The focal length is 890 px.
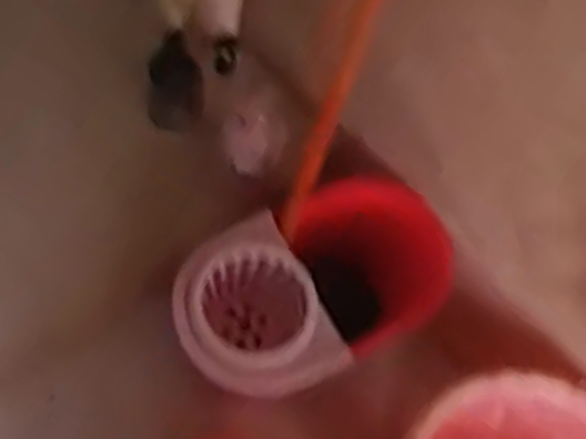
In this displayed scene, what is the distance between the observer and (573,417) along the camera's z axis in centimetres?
115.3

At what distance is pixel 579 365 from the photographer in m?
1.165

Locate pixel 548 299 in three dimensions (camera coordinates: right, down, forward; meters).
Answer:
(0.322, 0.102, 1.203)

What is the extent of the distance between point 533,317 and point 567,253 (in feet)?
0.424

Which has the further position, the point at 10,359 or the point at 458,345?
the point at 10,359

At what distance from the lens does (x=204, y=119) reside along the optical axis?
4.415 ft

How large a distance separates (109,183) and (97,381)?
1.084 feet

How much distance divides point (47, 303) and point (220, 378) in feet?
1.211

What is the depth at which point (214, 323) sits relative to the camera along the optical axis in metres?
1.242

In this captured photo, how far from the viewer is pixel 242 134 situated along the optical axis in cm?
124.1

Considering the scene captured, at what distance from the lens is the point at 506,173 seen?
1128mm

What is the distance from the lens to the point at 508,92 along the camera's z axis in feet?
3.407

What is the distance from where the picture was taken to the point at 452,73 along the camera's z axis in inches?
42.22

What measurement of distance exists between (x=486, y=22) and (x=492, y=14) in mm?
12

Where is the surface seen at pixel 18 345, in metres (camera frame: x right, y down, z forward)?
(-0.438, 0.202, 1.379)

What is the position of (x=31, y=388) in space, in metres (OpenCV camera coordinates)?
(-0.425, 0.276, 1.409)

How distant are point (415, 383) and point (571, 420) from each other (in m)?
0.468

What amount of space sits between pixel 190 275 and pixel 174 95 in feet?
1.108

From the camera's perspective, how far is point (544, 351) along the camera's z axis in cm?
117.4

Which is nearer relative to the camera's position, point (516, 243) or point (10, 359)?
point (516, 243)
